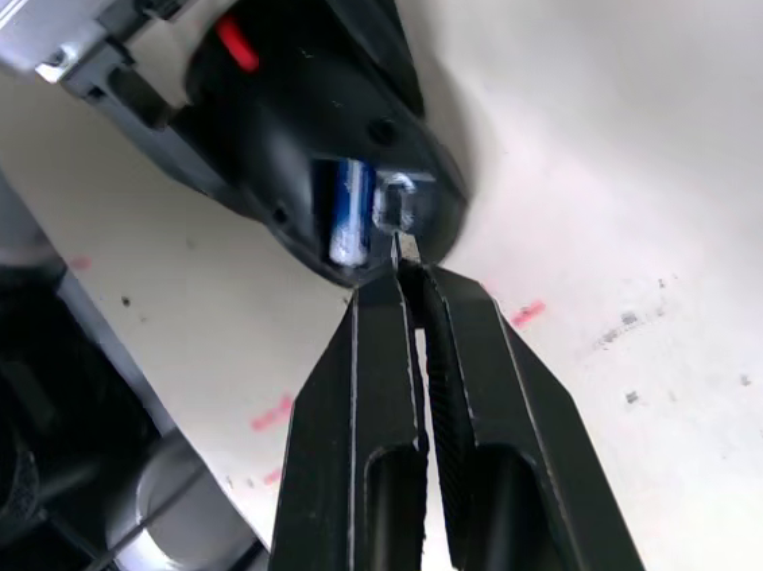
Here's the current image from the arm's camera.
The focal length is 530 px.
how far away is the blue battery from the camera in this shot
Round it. 0.16 m
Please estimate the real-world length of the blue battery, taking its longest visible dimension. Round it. 0.03 m
